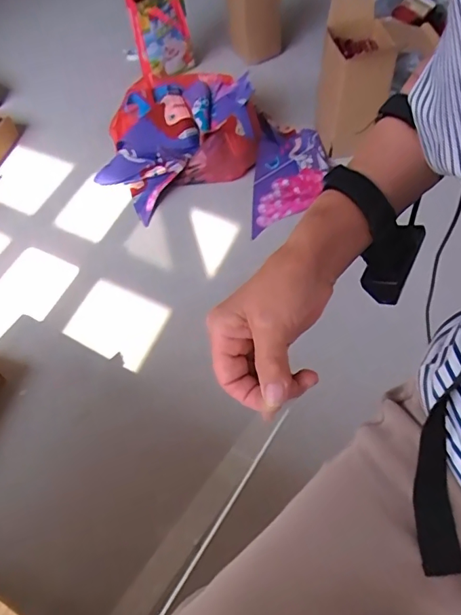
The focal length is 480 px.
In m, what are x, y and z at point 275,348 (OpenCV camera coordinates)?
(0.031, 0.028, 0.330)

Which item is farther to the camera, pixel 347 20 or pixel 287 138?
pixel 287 138

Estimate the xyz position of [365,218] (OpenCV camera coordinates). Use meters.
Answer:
(0.102, -0.068, 0.369)

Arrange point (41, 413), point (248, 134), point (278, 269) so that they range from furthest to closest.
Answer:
1. point (248, 134)
2. point (41, 413)
3. point (278, 269)

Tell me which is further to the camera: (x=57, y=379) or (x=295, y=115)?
(x=295, y=115)

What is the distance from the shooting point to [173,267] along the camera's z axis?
123.6 cm

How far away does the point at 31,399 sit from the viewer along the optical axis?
1045mm

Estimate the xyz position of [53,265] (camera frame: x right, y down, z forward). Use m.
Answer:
(-0.474, -0.111, 1.295)

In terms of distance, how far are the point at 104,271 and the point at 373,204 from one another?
3.105 feet

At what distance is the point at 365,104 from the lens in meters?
1.235

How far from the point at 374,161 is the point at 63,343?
35.77 inches

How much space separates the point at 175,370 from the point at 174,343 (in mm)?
64

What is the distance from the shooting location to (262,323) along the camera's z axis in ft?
1.075

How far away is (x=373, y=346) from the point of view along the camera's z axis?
607mm

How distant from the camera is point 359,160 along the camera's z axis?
1.279 ft

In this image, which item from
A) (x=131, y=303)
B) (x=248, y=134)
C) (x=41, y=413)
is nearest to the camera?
(x=41, y=413)

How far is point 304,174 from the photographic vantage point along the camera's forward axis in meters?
1.335

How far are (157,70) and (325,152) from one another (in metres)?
0.590

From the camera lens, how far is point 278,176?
1342mm

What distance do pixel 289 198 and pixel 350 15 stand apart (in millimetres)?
475

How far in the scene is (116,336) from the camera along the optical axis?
111.9cm

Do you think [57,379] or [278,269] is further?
[57,379]

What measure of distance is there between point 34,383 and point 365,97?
1047 mm
